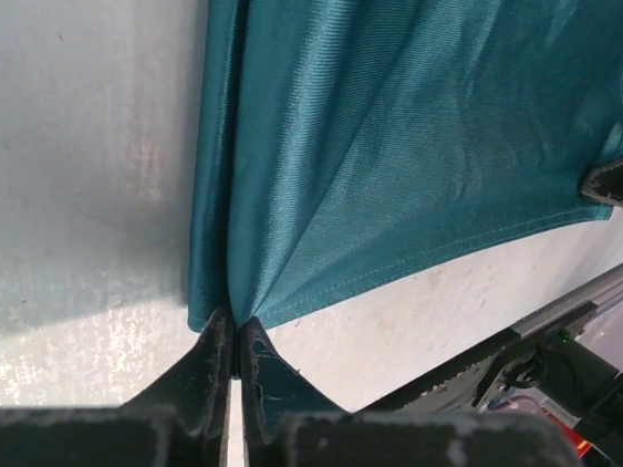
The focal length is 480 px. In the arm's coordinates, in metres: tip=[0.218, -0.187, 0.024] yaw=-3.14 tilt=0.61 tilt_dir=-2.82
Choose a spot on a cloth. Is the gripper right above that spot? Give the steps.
Cloth: pixel (412, 118)
Where the gripper would land: (209, 292)
Offset right in the picture ≈ 0.077 m
Offset up in the picture ≈ 0.046 m
Picture right, in the arm's axes = (cos(yaw), sin(yaw)) = (cos(-3.14), sin(-3.14)) = (-1.000, -0.002)
Picture up, in the arm's axes = (-sin(yaw), cos(yaw)) = (0.002, -1.000)
Move = offset right × picture right + offset up × picture up = 0.077 × (-1.000, -0.002) + 0.046 × (0.002, -1.000) = (-0.077, -0.046) m
New position = tip + move = (0.218, -0.187) + (-0.077, -0.046) = (0.141, -0.233) m
Length of the move = √((-0.077)² + (-0.046)²) = 0.090 m
Lined up (within 0.02 m)? 0.090 ≥ 0.02, so no
